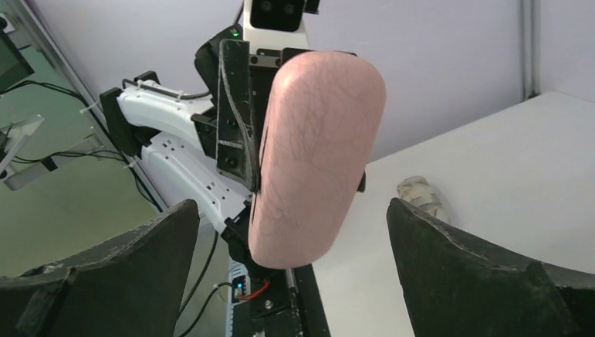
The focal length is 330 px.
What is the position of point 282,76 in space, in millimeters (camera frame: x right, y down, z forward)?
(-7, -44, 158)

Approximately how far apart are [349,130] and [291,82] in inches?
1.47

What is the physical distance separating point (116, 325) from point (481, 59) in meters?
0.959

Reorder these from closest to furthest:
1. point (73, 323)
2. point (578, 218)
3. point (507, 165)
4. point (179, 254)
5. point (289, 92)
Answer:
point (73, 323) → point (179, 254) → point (289, 92) → point (578, 218) → point (507, 165)

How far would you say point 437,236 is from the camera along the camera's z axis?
3.89 inches

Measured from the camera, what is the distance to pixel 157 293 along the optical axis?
102mm

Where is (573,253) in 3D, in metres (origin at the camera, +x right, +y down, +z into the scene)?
(0.386, 0.118, 0.460)

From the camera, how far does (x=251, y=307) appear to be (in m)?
0.575

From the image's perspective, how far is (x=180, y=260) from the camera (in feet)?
0.402

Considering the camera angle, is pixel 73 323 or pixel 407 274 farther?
pixel 407 274

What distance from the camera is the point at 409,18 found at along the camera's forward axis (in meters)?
0.763

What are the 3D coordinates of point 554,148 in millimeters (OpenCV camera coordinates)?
(504, -39, 644)

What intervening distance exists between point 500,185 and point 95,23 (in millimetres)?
856

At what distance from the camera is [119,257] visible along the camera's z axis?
83 millimetres

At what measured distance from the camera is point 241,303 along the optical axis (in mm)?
594

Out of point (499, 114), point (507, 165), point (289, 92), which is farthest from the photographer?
point (499, 114)

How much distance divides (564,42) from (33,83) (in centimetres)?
115.7

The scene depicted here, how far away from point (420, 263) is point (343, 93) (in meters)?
0.083

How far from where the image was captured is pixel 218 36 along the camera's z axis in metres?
0.321

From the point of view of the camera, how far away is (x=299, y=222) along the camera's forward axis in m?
0.197

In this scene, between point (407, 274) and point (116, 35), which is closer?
point (407, 274)

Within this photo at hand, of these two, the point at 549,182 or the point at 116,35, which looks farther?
the point at 116,35

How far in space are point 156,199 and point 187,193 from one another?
12.79 inches
